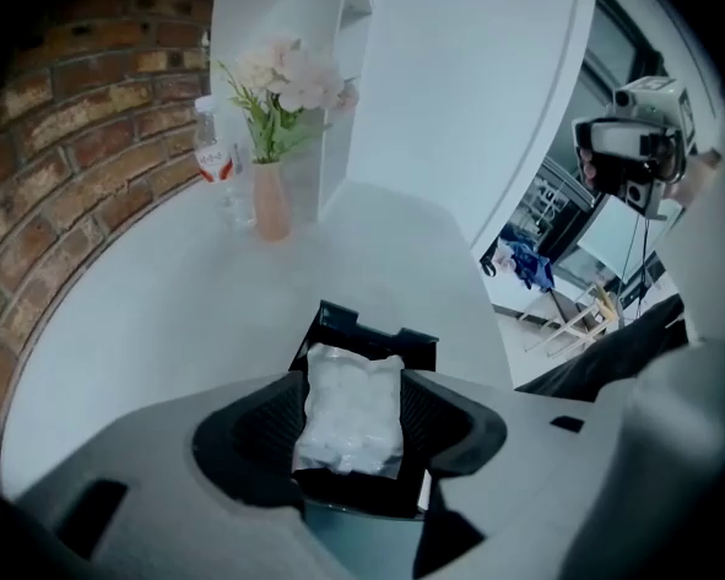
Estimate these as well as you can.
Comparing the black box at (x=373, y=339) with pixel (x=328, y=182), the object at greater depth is pixel (x=328, y=182).
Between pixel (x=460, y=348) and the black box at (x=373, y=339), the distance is 140 mm.
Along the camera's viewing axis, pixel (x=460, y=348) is 246 mm out.
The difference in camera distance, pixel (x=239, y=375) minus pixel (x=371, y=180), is -609 mm.
